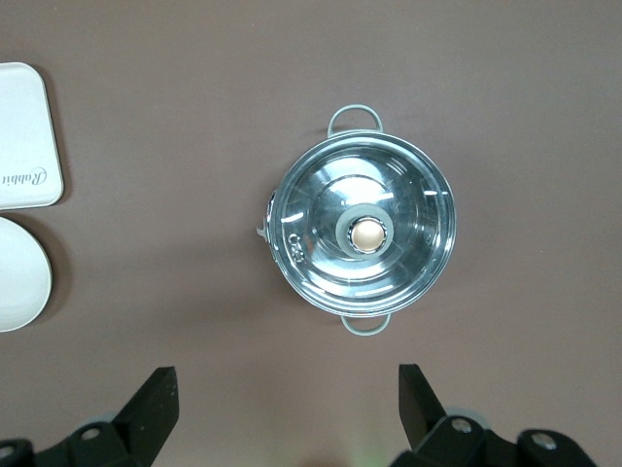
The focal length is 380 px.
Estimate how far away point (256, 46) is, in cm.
57.7
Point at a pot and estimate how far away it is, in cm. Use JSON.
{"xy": [360, 228], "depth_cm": 43.2}
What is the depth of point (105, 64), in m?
0.584
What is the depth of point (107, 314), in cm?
64.9
